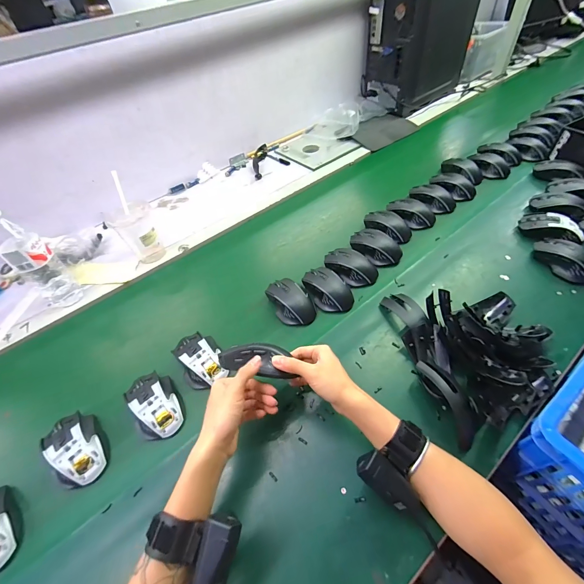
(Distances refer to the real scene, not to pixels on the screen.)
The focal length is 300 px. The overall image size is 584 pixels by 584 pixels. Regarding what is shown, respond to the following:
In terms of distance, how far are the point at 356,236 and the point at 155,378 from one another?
19.44 inches

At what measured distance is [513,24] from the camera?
109.4cm

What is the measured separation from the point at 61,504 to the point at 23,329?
0.390 meters

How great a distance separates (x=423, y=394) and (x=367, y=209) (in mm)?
507

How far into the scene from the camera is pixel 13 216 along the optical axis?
2.322ft

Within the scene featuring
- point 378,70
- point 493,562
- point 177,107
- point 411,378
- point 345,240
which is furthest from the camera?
point 378,70

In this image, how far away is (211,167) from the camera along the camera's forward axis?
37.36 inches

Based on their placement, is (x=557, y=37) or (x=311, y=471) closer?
(x=311, y=471)

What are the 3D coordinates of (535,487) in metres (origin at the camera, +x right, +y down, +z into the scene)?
(0.361, 0.290, 0.449)

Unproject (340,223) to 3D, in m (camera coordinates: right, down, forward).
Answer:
(0.122, -0.171, 0.757)

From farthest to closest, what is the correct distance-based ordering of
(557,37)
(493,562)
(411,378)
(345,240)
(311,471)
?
(557,37) → (345,240) → (411,378) → (311,471) → (493,562)

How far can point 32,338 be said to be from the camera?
592 mm

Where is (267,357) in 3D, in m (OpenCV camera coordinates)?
(-0.034, 0.089, 0.409)

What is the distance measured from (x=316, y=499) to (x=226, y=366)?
20.8 centimetres

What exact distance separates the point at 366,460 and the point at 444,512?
104 millimetres

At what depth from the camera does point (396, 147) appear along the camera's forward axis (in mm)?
950

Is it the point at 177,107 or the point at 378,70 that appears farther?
the point at 378,70

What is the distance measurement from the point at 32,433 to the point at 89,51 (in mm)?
762

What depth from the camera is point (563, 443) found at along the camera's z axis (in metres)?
0.356

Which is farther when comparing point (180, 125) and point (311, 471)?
point (180, 125)

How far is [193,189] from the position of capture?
92.4cm

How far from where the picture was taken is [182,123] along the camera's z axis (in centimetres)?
83.8

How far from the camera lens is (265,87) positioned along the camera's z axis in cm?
93.3
